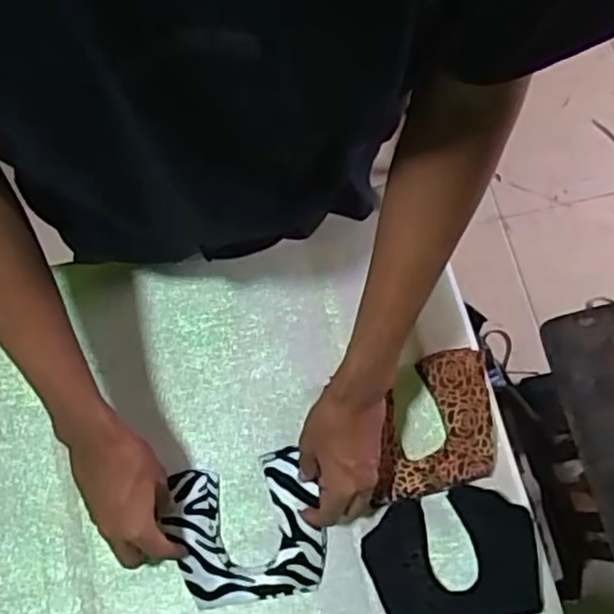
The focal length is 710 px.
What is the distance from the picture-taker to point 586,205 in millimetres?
1623

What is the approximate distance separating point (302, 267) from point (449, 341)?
17.3 cm

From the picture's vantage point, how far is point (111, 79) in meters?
0.291

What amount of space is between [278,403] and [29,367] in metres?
0.270

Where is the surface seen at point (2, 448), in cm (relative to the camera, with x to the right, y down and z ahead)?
(-30.9, 14.4, 71.1)

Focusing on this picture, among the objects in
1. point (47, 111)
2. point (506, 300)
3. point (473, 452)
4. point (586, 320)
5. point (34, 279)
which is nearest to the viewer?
point (47, 111)

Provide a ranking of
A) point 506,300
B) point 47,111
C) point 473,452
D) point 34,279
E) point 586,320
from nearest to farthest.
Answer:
point 47,111
point 34,279
point 473,452
point 586,320
point 506,300

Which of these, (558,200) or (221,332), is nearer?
(221,332)

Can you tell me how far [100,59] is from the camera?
0.920 ft

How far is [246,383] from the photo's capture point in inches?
28.82

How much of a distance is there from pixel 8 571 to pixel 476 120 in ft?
1.924

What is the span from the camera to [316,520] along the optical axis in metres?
0.659

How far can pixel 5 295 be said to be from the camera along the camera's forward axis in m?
0.511

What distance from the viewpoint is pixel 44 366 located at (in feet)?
1.769

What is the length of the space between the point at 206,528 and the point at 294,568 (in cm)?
9.2

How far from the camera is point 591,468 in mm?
734

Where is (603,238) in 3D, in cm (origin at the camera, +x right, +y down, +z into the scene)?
(66.5, -15.5, 160.1)

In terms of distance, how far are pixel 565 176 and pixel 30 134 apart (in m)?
1.491

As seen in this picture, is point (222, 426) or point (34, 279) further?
point (222, 426)

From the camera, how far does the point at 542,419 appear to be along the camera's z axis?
141.3 cm

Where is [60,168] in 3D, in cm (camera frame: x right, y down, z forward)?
(-13.3, -7.5, 37.8)

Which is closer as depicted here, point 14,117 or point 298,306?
point 14,117

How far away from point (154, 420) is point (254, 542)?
0.537 ft
